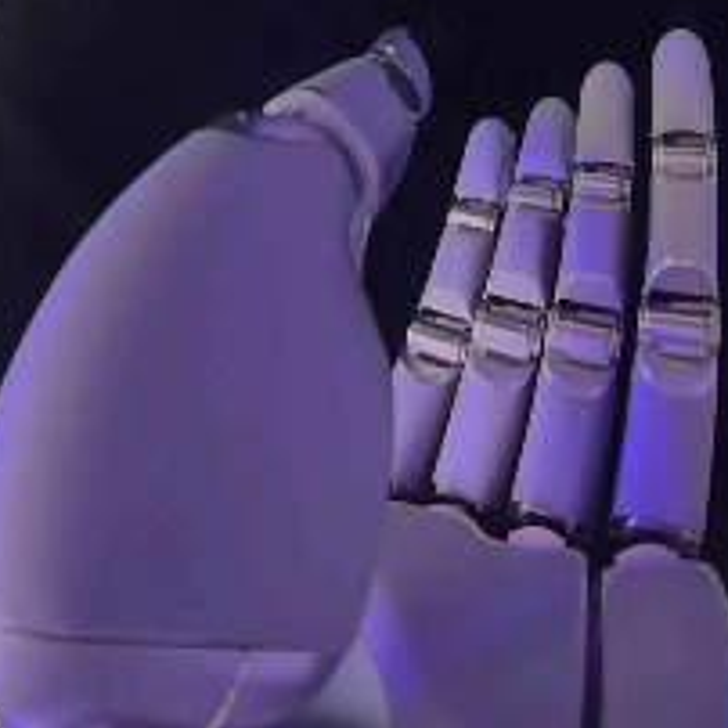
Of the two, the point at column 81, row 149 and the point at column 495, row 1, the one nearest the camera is the point at column 495, row 1.
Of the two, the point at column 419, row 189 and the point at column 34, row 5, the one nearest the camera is the point at column 419, row 189.
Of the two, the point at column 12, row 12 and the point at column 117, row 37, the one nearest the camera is the point at column 117, row 37.
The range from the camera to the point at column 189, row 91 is 64.8 centimeters.
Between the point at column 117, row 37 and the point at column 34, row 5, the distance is 33.8 centimeters.
